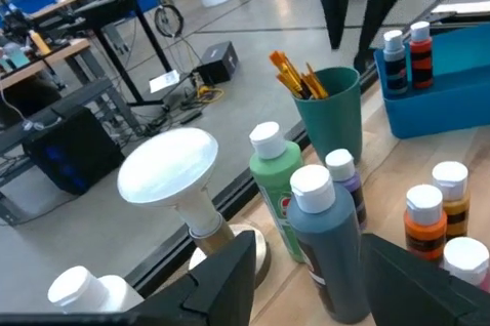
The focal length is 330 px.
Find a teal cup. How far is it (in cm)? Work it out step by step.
Position in the image: (330, 114)
Endpoints: (301, 116), (360, 114)
Apparent size = sqrt((360 - 301)^2 + (116 - 114)^2) = 59 px
Physical size: about 7.3 cm
Distance from the camera = focal length * physical size / apparent size = 330 * 7.3 / 59 = 40.8 cm
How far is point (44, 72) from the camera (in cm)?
256.2
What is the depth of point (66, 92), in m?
2.698
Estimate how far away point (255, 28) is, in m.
4.176
